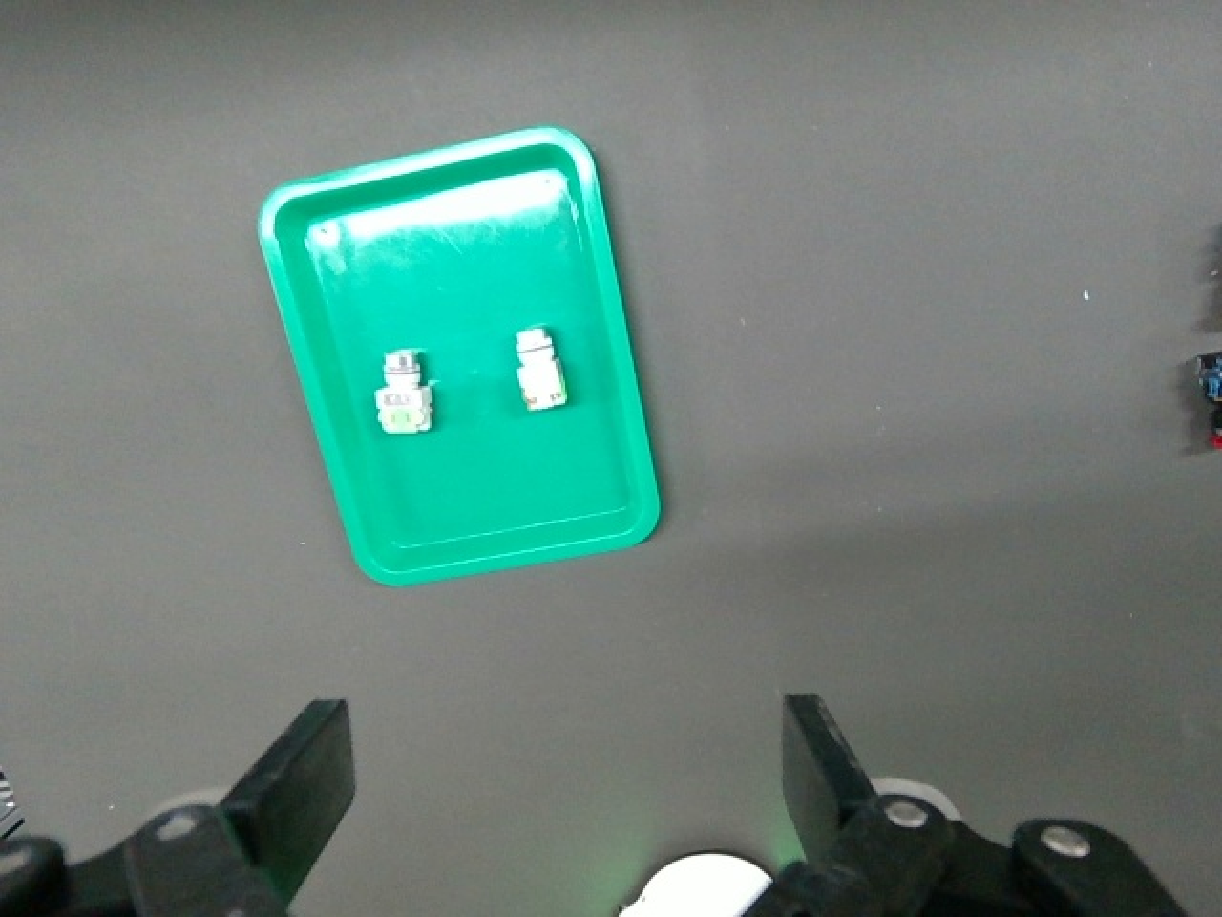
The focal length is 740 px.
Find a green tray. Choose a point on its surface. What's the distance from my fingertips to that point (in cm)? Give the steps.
Where the fingertips would meet: pixel (570, 746), depth ~ 16.4 cm
Green tray: pixel (440, 253), depth ~ 58.7 cm
Ahead = object depth - fingertip depth = 58.7 - 16.4 = 42.3 cm
Right of the fingertips ~ -13.0 cm
Down from the fingertips ~ -23.2 cm
Straight-line distance = sqrt(ahead**2 + right**2 + down**2) = sqrt(42.3**2 + (-13.0)**2 + (-23.2)**2) = 50.0 cm
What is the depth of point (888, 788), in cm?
68.2
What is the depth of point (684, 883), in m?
0.70
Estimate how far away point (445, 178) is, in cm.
56.8
